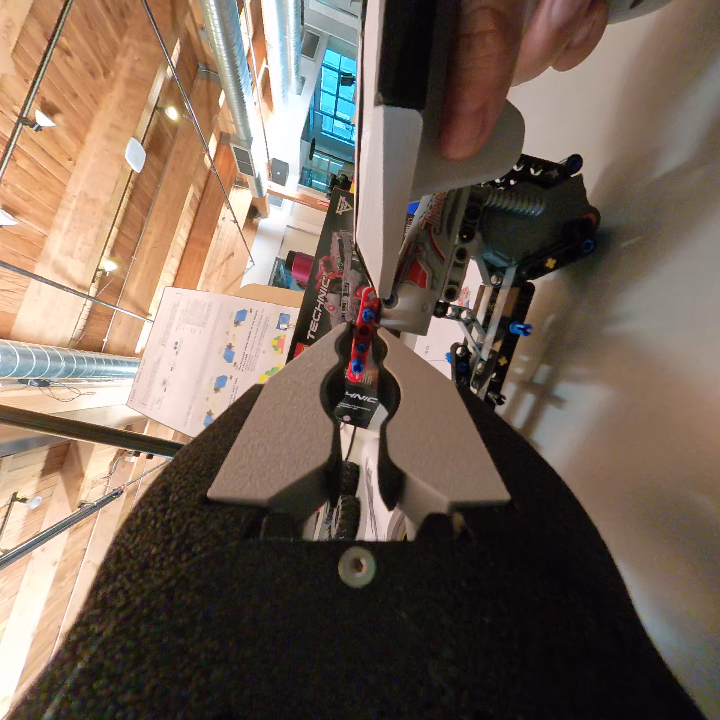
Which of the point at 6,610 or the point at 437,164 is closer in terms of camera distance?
the point at 437,164

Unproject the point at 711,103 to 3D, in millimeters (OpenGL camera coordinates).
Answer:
(120, 88, -104)

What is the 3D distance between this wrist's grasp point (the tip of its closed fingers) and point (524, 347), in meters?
0.09

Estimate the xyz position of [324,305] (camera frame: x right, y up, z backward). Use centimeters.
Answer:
(-4.8, 7.3, -40.4)

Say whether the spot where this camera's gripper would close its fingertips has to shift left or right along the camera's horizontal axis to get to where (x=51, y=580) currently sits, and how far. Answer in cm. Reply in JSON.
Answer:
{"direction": "left", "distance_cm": 384.1}

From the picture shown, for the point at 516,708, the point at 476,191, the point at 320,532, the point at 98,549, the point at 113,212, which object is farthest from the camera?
the point at 98,549

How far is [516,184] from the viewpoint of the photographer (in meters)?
0.13

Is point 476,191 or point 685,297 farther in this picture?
point 476,191

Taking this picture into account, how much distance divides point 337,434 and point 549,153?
221 millimetres

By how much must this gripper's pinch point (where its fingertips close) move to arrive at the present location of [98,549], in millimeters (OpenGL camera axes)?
(-4080, -2981, -4566)

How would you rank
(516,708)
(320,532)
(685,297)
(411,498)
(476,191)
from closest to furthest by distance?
(516,708), (411,498), (685,297), (476,191), (320,532)

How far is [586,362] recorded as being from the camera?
0.12 metres

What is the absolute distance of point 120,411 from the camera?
3.66 meters

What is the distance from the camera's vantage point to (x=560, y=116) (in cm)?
18.6

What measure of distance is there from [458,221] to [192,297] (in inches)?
26.06

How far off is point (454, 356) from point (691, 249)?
8.7 centimetres

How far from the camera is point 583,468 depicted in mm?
115

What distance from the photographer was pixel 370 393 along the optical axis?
0.42 meters

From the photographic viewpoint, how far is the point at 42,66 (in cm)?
225.6

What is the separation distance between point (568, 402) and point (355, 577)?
0.12 m

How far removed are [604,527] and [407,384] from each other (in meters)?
0.08

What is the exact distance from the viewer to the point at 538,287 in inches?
6.54

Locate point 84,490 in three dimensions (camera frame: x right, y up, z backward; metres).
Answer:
(-3.682, -1.744, -4.043)

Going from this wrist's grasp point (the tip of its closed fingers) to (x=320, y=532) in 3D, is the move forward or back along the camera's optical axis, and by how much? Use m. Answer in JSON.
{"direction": "forward", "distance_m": 0.502}

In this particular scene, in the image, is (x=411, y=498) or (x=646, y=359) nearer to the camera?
(x=411, y=498)

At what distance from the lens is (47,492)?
364.4 cm

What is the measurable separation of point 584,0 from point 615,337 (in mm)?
111
